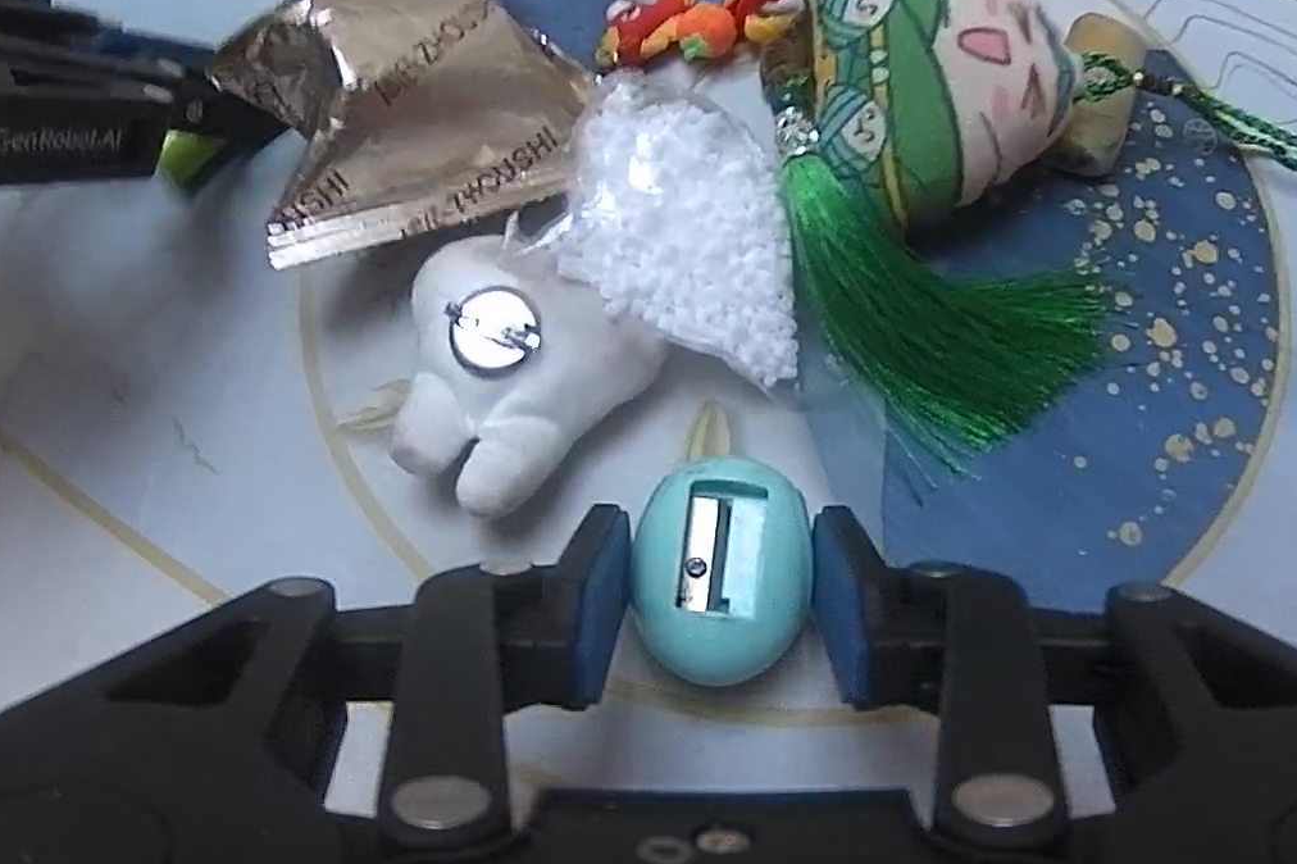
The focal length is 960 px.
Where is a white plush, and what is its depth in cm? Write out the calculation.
Location: (514, 422)
Edges: (433, 474), (567, 280)
Apparent size = √((567 − 433)² + (474 − 280)²) = 236 px
Physical size ≈ 4.6 cm
Depth = focal length × physical size ÷ apparent size = 960 × 4.6 ÷ 236 = 18.7 cm
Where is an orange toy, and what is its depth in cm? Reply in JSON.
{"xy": [706, 5], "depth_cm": 24.8}
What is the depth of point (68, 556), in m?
0.18
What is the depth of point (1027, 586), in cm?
17.6
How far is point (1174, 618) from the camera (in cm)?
8.3
